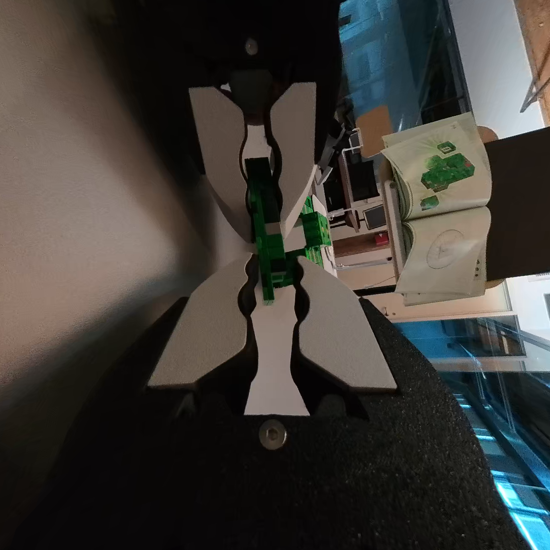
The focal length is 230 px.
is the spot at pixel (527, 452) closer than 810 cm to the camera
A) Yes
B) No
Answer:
A
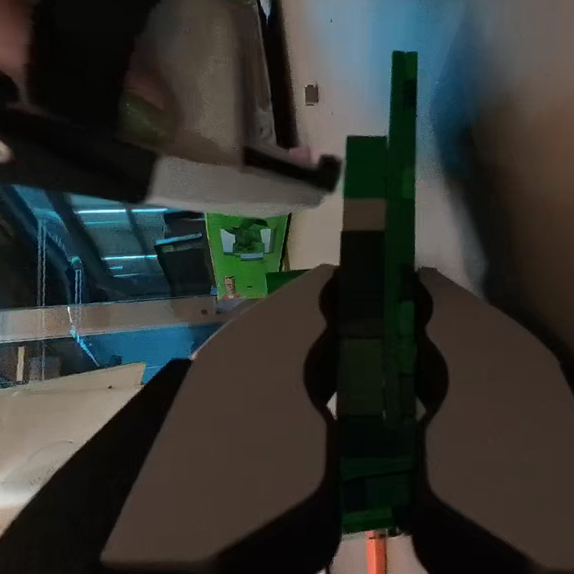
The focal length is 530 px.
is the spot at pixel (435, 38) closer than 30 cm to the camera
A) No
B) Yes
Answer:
B
